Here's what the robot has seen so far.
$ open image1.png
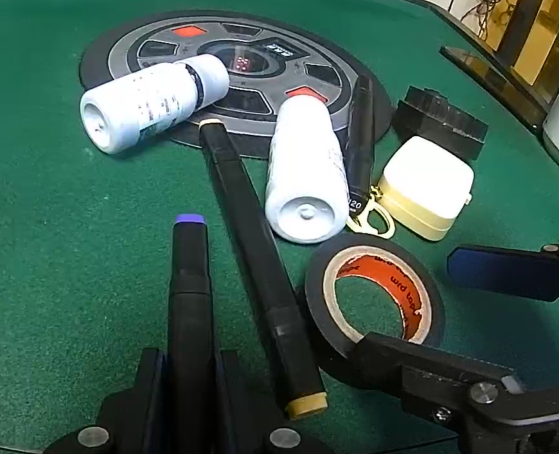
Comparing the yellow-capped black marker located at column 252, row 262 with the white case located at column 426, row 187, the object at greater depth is the white case.
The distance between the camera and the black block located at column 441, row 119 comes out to 8.4 inches.
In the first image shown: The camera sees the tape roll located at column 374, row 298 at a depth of 6.2 inches.
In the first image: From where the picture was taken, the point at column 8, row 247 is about 5.0 inches away.
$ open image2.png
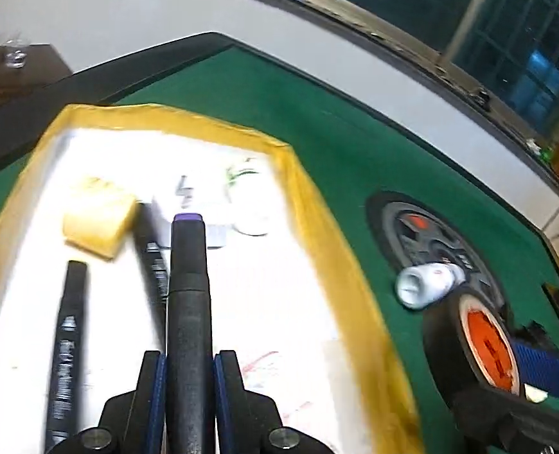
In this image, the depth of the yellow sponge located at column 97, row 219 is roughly 7.0 inches.
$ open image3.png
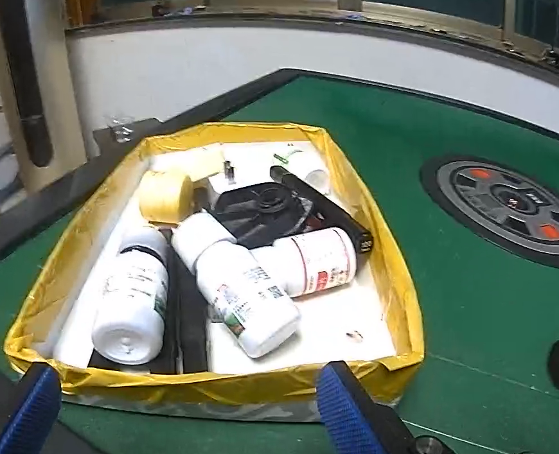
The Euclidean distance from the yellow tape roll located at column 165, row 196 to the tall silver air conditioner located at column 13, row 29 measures 60.8 inches.
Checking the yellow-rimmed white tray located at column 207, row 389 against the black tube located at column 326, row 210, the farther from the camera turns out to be the black tube.
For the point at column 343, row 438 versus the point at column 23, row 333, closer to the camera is the point at column 343, row 438.
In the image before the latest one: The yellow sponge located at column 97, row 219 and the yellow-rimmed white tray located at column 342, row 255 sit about 5.4 inches from each other.
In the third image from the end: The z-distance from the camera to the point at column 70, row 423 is 3.8 inches.
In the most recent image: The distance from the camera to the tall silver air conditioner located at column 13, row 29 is 47.0 inches.
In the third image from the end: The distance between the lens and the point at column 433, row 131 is 8.5 inches.
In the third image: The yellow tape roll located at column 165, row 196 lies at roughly 10.5 inches from the camera.
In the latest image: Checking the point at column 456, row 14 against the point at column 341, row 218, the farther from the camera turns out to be the point at column 456, row 14.
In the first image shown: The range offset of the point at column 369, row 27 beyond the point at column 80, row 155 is 9.3 inches.
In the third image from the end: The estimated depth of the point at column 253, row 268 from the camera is 5.4 inches.
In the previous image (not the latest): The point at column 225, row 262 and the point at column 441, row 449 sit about 7.3 inches from each other.
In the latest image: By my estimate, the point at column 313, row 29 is 51.6 inches from the camera.
